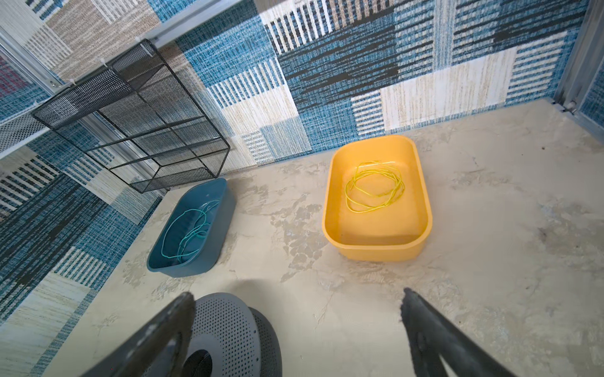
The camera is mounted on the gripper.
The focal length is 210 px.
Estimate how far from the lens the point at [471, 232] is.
Roughly 13.0 in

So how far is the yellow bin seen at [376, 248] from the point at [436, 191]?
Roughly 7.4 in

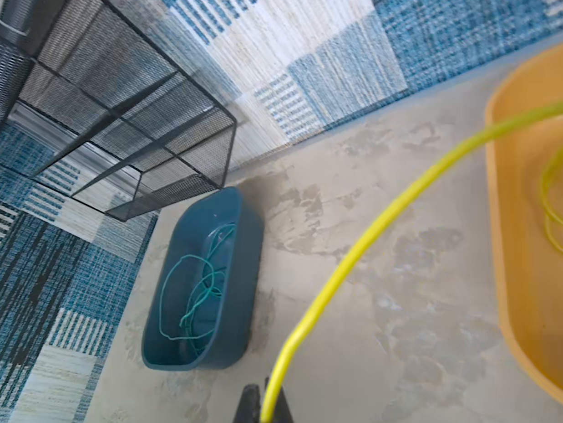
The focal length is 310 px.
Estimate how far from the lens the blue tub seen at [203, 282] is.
Roughly 19.0 in

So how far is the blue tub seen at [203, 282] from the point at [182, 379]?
Roughly 5.3 in

